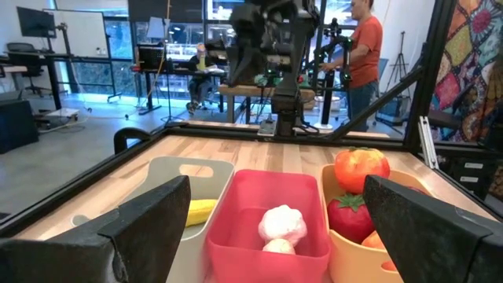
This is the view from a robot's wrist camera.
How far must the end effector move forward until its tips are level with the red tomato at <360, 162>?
8.5 inches
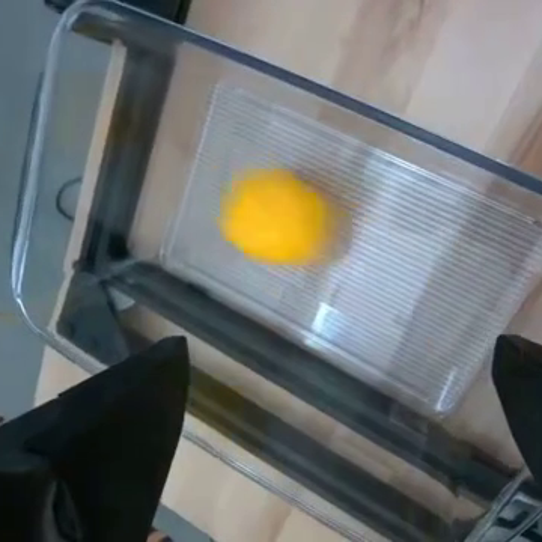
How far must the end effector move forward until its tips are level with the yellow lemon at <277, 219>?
5.4 inches
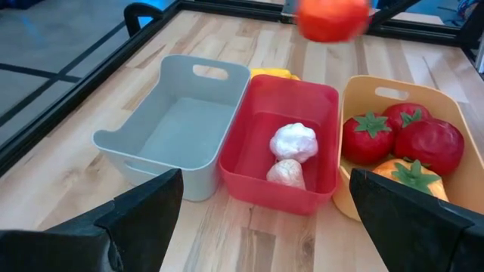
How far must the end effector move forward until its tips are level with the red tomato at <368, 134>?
7.4 inches
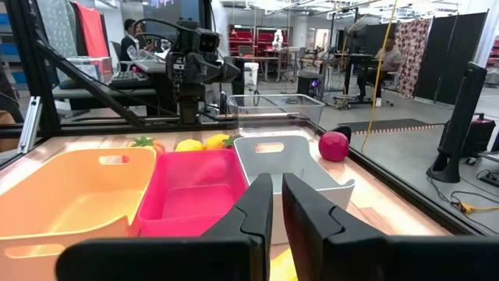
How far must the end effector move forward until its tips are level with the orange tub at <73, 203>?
8.9 inches
